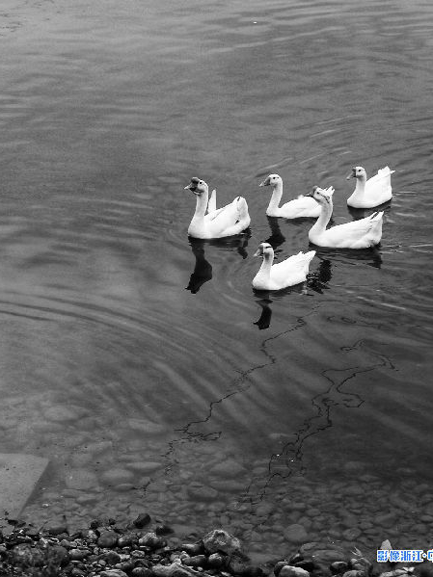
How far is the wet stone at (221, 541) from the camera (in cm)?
824.2
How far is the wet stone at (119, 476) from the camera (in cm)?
954.7
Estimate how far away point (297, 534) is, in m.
8.625
